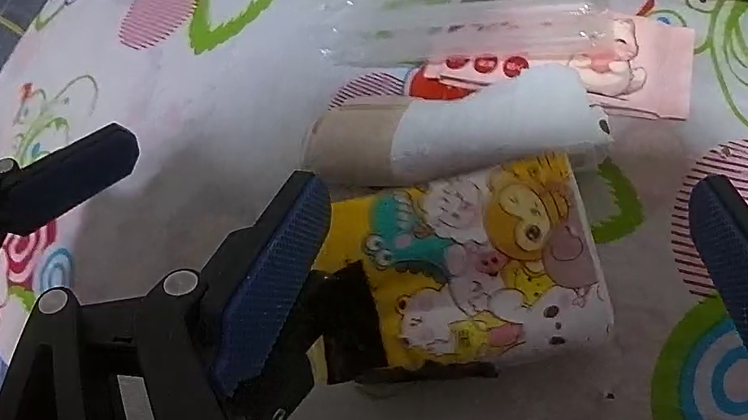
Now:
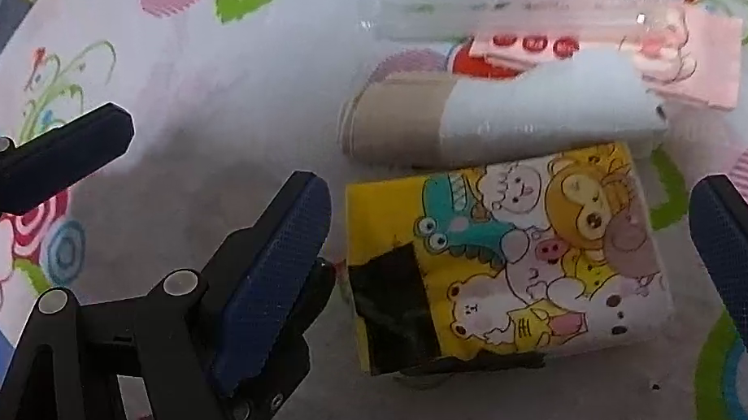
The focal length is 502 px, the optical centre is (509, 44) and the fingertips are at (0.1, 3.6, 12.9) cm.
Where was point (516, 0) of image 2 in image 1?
[469, 22]
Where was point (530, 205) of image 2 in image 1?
[469, 219]
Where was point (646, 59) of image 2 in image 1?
[595, 74]
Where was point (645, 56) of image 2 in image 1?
[593, 71]
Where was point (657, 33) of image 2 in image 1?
[605, 48]
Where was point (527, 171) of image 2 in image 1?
[467, 186]
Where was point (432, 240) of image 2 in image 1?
[379, 256]
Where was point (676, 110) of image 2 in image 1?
[625, 123]
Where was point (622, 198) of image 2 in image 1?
[560, 209]
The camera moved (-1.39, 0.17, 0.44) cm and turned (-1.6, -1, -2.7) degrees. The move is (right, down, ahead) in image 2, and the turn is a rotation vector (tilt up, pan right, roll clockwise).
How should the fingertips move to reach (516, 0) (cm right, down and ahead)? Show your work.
In image 1: (469, 22)
Lens distortion: small
With the camera's turn undone = (469, 22) rotated by (1.6, 1, 2.7) degrees = (479, 6)
Disparity in x = 479 - 516 = -37 px
Pixels from centre = 479 - 509 = -30 px
Depth = (focal length * move right - pixels from centre * move ahead) / disparity = (502 * (-1.39) - (-30) * 0.44) / (-37) = (-697.78 - (-13.2)) / (-37) = -684.58 / (-37) = 18.5 cm
Right of the camera = (x - centre x) * depth / focal length = (516 - 509) * 18.5 / 502 = 0.3 cm
Down from the camera = (y - centre y) * depth / focal length = (0 - 44) * 18.5 / 502 = -1.6 cm
From the fingertips = (right, down, depth) - fingertips = (0.3, -1.6, 18.5) - (0.1, 3.6, 12.9) = (0.2, -5.2, 5.6) cm
Is that point where the fingertips would close? no
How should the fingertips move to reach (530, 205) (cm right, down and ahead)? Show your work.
In image 1: (469, 219)
Lens distortion: small
With the camera's turn undone = (469, 219) rotated by (1.6, 1, 2.7) degrees = (470, 201)
Disparity in x = 470 - 530 = -60 px
Pixels from centre = 470 - 509 = -39 px
Depth = (focal length * move right - pixels from centre * move ahead) / disparity = (502 * (-1.39) - (-39) * 0.44) / (-60) = (-697.78 - (-17.16)) / (-60) = -680.62 / (-60) = 11.3 cm
Right of the camera: about 0.5 cm
Down from the camera: about 3.8 cm
From the fingertips = (right, down, depth) - fingertips = (0.5, 3.8, 11.3) - (0.1, 3.6, 12.9) = (0.4, 0.2, -1.6) cm
Is that point where the fingertips would close? yes
